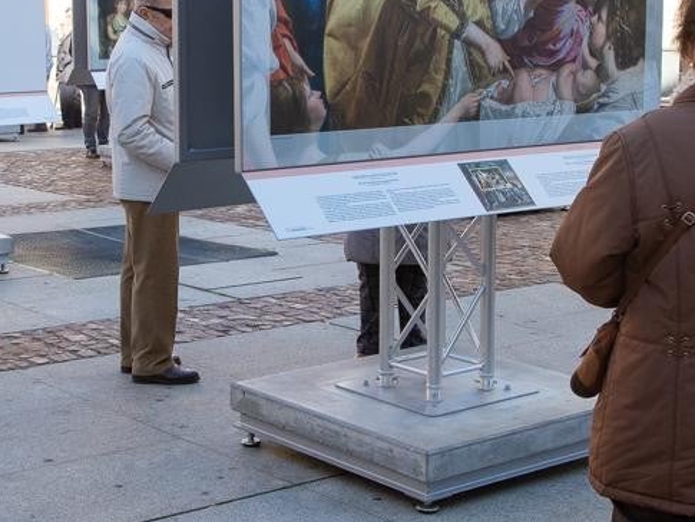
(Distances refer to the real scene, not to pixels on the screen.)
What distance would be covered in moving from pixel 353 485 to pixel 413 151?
1287 millimetres

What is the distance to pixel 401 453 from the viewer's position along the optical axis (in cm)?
512

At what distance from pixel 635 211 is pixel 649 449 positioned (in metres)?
0.50

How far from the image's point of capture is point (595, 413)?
3.17 m

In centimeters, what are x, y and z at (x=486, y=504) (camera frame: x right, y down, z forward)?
(51, 88, 526)

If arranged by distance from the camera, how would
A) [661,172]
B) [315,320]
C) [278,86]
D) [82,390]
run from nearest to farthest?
1. [661,172]
2. [278,86]
3. [82,390]
4. [315,320]

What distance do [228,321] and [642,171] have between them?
5.61 meters

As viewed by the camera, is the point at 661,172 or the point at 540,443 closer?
the point at 661,172

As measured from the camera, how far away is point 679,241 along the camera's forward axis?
2.96 m

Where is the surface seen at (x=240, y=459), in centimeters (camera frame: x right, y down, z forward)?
(-43, 79, 577)

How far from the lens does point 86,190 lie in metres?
14.7

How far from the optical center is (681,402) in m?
2.99

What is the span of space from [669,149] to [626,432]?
0.60 m

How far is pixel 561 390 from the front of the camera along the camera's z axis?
5.85 meters

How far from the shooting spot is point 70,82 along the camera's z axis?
17.4 m

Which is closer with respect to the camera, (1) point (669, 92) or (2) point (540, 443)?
(2) point (540, 443)

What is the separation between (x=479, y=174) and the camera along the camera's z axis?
17.7 ft

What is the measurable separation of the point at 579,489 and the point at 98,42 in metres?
12.6

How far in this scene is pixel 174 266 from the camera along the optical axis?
22.2ft

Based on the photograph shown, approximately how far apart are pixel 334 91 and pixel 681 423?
7.78 ft

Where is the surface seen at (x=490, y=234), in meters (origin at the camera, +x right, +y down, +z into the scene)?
(0.56, -0.10, 5.62)

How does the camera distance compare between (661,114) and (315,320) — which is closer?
(661,114)

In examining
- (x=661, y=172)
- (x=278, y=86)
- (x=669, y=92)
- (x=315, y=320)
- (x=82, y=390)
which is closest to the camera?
(x=661, y=172)
